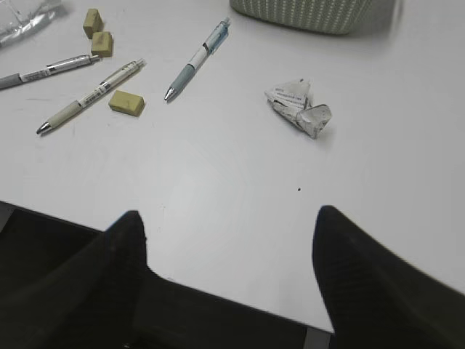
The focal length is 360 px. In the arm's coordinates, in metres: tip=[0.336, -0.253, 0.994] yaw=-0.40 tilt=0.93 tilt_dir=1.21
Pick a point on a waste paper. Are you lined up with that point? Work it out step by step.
Waste paper: at (298, 107)
Spot straight below the gripper: (241, 310)
Error right in the picture ≈ 0.068 m
Error up in the picture ≈ 0.197 m
Picture right, in the arm's axes = (cos(yaw), sin(yaw)) = (cos(-0.40), sin(-0.40)) = (0.921, -0.389)
Picture up, in the arm's axes = (-sin(yaw), cos(yaw)) = (0.389, 0.921)
Move = error right * picture right + error up * picture up = 0.068 * (0.921, -0.389) + 0.197 * (0.389, 0.921) = (0.139, 0.155) m
Target = tip + move = (0.336, -0.253) + (0.139, 0.155) = (0.475, -0.098) m
Distance to move = sqrt(0.139^2 + 0.155^2) = 0.208 m
Lined up (within 0.02 m)? 0.208 >= 0.02, so no
